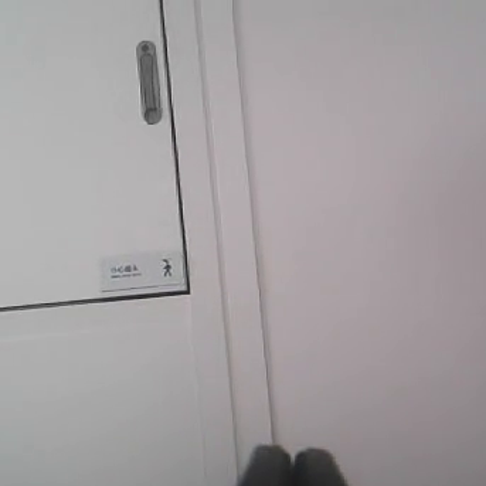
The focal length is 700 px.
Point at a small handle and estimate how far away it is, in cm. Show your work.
Position in the image: (149, 84)
Opposite edges: (146, 41), (152, 123)
Size in the image = sqrt((152 - 146)**2 + (123 - 41)**2) = 82 px
Actual size ~ 12.0 cm
Depth = focal length * actual size / size in the image = 700 * 12.0 / 82 = 102.4 cm
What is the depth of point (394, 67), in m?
0.946
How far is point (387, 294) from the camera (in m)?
0.943
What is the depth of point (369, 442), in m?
0.946
